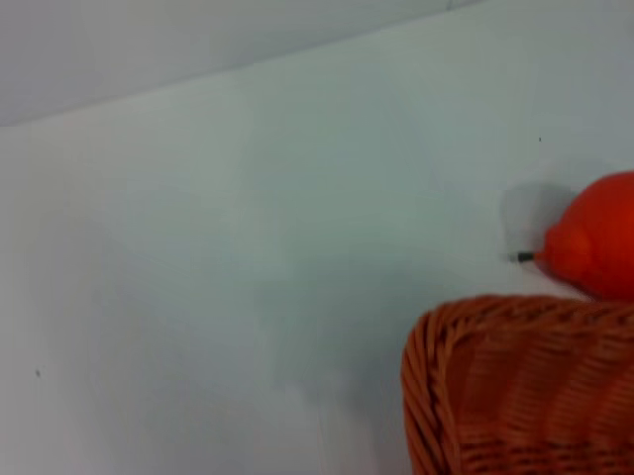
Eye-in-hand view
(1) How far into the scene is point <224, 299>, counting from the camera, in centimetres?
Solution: 32 cm
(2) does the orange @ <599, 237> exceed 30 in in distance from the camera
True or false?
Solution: False
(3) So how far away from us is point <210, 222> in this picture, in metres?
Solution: 0.35 m
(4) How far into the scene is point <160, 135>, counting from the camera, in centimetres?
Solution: 38 cm
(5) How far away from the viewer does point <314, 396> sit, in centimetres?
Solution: 30 cm
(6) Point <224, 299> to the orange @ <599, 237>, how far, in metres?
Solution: 0.21 m
